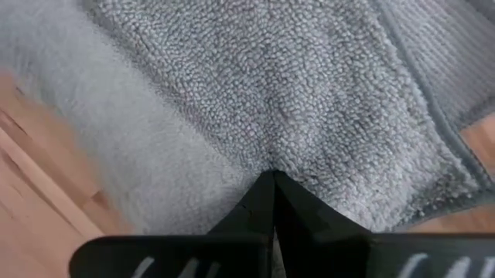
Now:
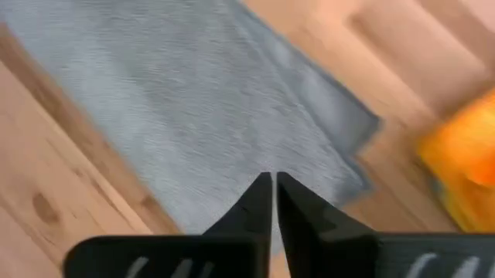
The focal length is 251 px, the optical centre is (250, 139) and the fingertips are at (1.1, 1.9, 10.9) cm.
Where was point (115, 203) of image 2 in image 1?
[49, 196]
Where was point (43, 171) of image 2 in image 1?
out of view
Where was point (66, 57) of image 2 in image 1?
out of view
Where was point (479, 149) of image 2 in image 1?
out of view
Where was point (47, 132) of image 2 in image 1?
out of view
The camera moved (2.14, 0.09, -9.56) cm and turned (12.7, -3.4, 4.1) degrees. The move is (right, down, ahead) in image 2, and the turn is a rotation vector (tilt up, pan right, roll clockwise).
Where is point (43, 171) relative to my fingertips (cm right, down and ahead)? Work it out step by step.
In image 1: out of view, so can't triangulate
Estimated depth ≈ 22.2 cm
Right of the camera ≈ -18.5 cm
Down from the camera ≈ 2.9 cm
From the fingertips = (right, down, depth) - fingertips = (-18.5, 2.9, 22.2) - (1.1, 1.9, 10.9) = (-19.6, 1.0, 11.3) cm
Would the fingertips close on that exact spot? no
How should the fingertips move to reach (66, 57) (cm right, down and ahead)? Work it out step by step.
In image 1: out of view, so can't triangulate
Estimated depth ≈ 21.4 cm
Right of the camera ≈ -15.9 cm
Down from the camera ≈ -7.1 cm
From the fingertips = (right, down, depth) - fingertips = (-15.9, -7.1, 21.4) - (1.1, 1.9, 10.9) = (-17.0, -9.0, 10.5) cm
Would the fingertips close on that exact spot? no
